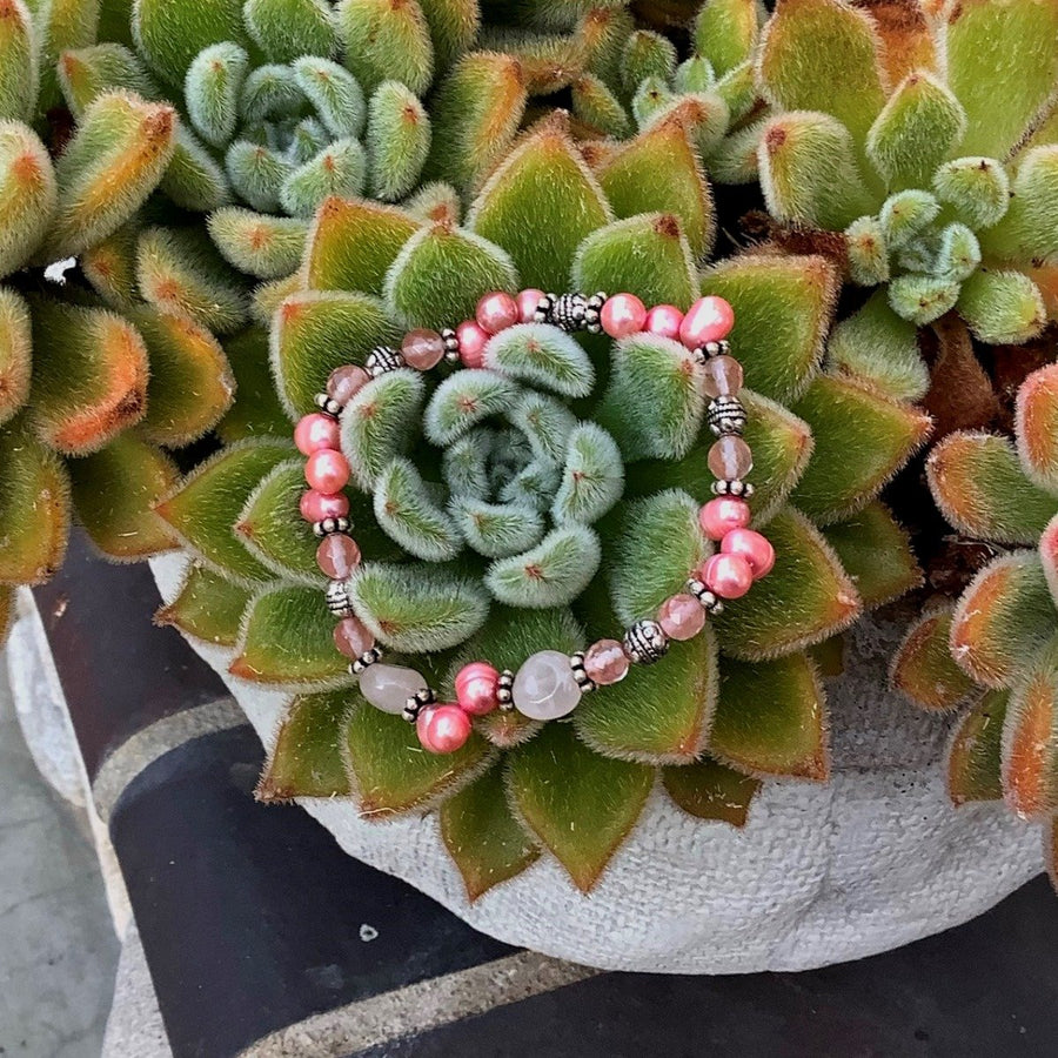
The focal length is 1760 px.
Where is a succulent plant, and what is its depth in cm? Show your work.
Location: (523, 510)
Edge pixels: (406, 810), (694, 134)
Size in the image = sqrt((694 - 406)^2 + (810 - 134)^2) = 735 px
Actual size: about 10.5 cm
Depth = focal length * actual size / size in the image = 1760 * 10.5 / 735 = 25.1 cm
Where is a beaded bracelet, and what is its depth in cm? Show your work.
Location: (544, 667)
Edge pixels: (350, 670), (731, 356)
Size in the image = sqrt((731 - 350)^2 + (670 - 356)^2) = 494 px
Actual size: about 6.9 cm
Depth = focal length * actual size / size in the image = 1760 * 6.9 / 494 = 24.6 cm
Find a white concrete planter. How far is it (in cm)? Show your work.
Location: (747, 874)
Edge pixels: (302, 803), (1036, 852)
Size in the image = sqrt((1036 - 302)^2 + (852 - 803)^2) = 736 px
Actual size: about 12.6 cm
Depth = focal length * actual size / size in the image = 1760 * 12.6 / 736 = 30.1 cm
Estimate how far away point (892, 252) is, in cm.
26.6
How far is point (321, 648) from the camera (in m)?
0.252
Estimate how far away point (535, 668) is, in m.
0.242
